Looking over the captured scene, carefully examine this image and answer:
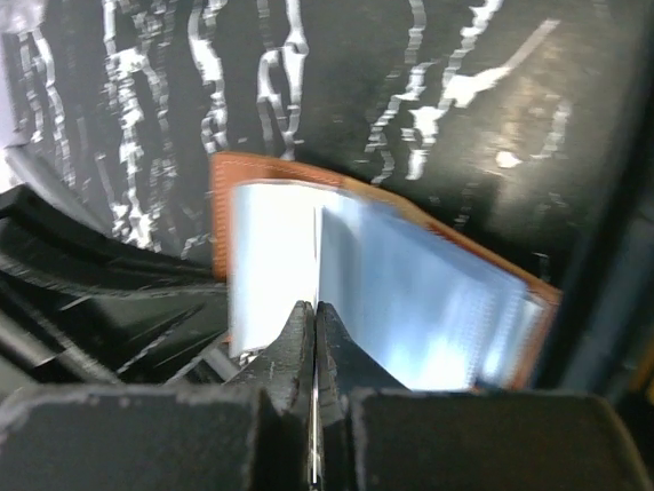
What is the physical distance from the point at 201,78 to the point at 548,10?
0.546ft

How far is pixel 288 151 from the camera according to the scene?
204 millimetres

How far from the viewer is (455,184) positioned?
154mm

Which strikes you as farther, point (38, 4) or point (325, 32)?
point (38, 4)

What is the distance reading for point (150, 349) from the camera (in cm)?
20.4

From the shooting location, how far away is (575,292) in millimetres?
106

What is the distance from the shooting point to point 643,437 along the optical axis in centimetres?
12.2

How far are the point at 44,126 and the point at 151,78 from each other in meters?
0.215

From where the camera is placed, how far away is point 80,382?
18.9 cm

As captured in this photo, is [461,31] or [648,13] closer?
[648,13]

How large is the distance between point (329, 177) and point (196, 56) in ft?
0.351

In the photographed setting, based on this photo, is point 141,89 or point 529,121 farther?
point 141,89

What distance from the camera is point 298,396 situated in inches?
2.89

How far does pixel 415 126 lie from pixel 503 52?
0.037m

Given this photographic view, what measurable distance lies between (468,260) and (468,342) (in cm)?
2.6

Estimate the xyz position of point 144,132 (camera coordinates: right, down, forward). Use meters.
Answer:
(-0.117, -0.072, 0.286)

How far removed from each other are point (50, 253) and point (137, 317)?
44mm

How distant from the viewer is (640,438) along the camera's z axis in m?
0.122

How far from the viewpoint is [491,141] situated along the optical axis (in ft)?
0.465

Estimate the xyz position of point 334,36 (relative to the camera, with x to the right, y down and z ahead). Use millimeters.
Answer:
(3, -79, 169)

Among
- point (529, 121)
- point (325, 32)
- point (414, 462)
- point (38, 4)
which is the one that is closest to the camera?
point (414, 462)

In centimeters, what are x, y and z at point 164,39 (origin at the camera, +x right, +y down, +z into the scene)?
(-8.8, -11.1, 24.2)

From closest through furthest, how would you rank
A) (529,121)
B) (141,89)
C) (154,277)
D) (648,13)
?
1. (648,13)
2. (529,121)
3. (154,277)
4. (141,89)
